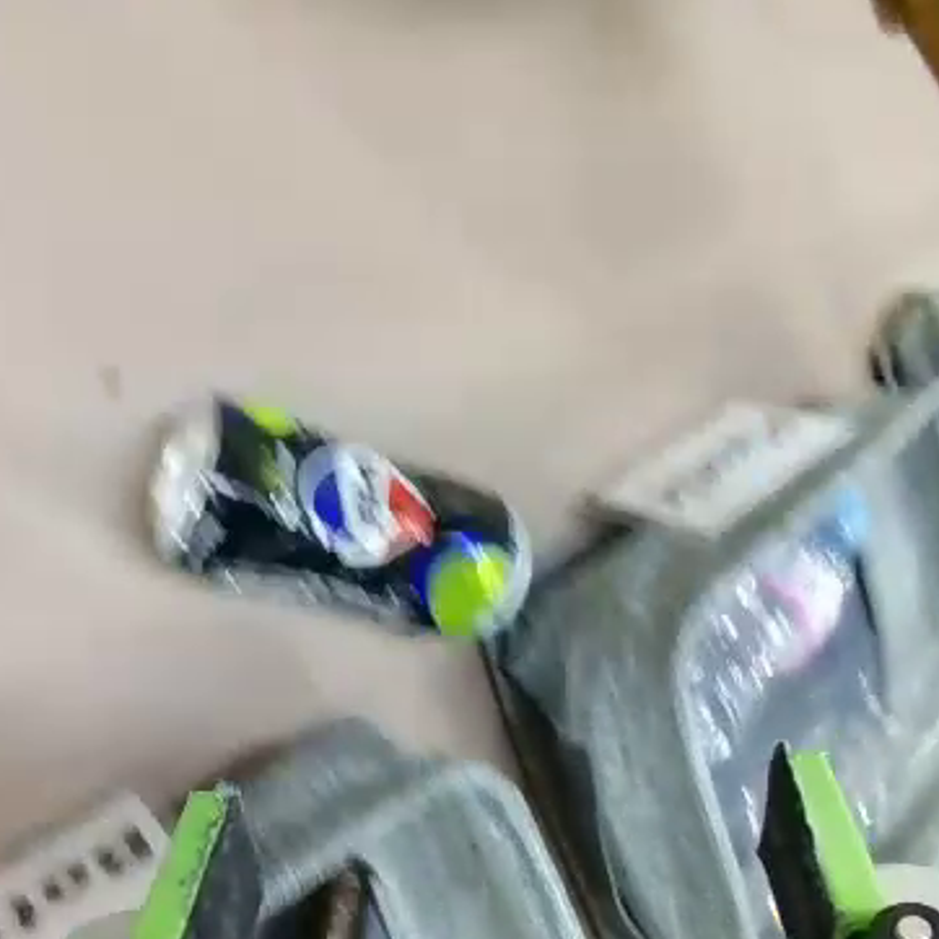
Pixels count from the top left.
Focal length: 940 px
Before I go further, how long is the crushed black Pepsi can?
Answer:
13.9cm
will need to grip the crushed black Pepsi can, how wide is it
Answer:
5.9cm
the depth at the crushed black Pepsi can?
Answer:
30.0cm
